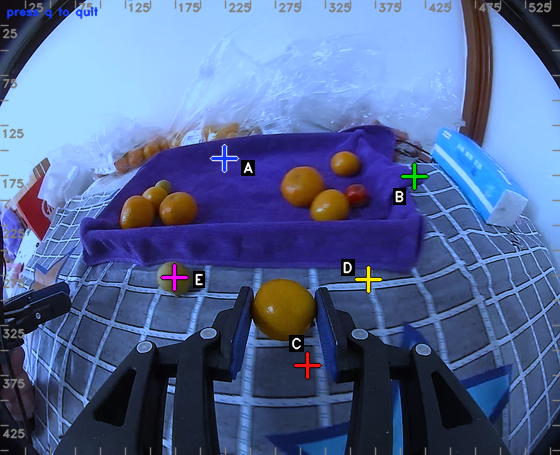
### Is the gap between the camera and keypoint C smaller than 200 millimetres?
Yep.

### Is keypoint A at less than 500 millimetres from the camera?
Yep.

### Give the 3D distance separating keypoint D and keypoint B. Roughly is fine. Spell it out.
One hundred thirteen millimetres.

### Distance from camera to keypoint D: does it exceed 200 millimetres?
Nope.

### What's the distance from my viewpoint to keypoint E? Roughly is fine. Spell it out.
One hundred forty-four millimetres.

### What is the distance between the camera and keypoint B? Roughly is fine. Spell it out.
One hundred seventy-four millimetres.

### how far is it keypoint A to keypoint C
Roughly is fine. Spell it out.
Two hundred ninety-six millimetres.

